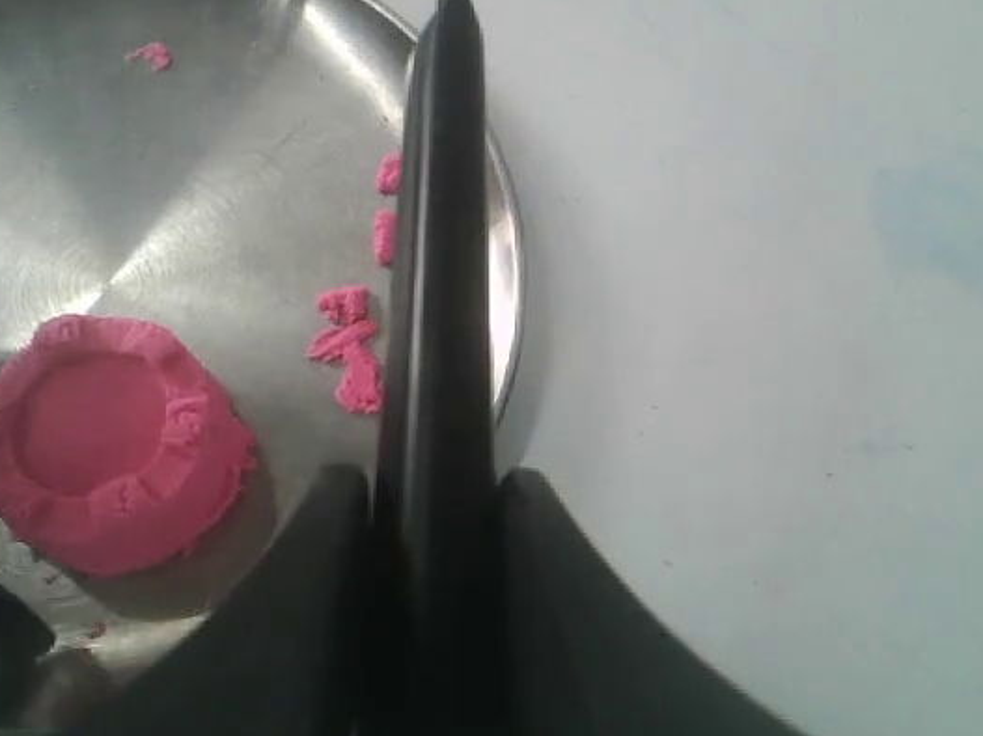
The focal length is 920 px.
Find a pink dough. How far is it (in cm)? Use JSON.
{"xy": [107, 442], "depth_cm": 24.6}
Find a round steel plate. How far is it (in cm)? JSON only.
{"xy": [245, 164], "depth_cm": 31.9}
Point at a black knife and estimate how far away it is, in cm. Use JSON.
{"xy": [435, 274], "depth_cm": 12.2}
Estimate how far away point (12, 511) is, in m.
0.24
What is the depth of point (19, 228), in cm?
30.6
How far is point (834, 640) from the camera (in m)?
0.26
